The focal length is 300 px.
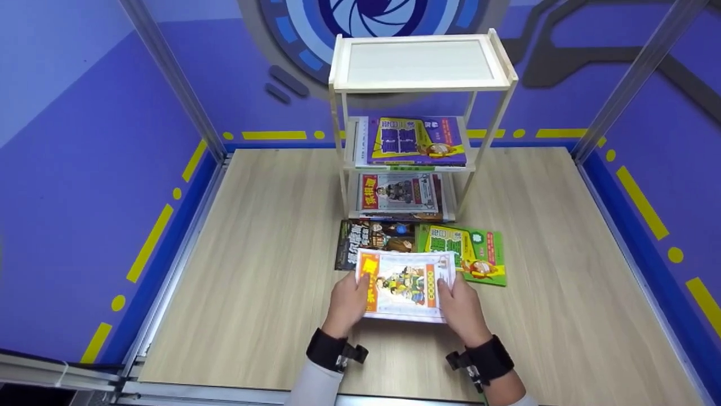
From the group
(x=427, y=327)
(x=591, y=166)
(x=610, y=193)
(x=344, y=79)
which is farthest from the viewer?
(x=591, y=166)

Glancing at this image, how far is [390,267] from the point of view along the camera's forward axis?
25.55 inches

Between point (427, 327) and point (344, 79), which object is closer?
point (344, 79)

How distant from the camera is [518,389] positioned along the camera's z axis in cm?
48.0

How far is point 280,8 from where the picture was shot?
0.696 meters

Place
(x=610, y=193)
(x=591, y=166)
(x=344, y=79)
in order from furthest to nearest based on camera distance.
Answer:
(x=591, y=166)
(x=610, y=193)
(x=344, y=79)

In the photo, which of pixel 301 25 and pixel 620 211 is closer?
pixel 301 25

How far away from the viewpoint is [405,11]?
68.8cm

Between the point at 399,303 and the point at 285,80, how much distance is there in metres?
0.660

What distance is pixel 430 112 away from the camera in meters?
0.855

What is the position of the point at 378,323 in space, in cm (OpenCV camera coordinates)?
(5.0, 28.5, 67.3)

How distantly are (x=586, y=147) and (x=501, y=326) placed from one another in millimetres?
658

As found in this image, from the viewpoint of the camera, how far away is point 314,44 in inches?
29.74

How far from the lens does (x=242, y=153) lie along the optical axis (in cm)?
102.7

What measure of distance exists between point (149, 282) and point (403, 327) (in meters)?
0.651

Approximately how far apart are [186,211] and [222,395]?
1.733ft

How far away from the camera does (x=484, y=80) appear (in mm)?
501

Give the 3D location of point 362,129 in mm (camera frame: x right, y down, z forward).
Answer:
(14, -165, 721)

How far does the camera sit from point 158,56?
77.1 centimetres

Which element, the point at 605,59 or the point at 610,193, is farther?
the point at 610,193

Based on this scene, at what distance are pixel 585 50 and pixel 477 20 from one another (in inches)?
11.31

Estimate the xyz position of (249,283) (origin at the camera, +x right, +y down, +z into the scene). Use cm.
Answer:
(-26.7, 21.6, 74.6)

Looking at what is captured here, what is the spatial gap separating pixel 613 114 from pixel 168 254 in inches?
51.15
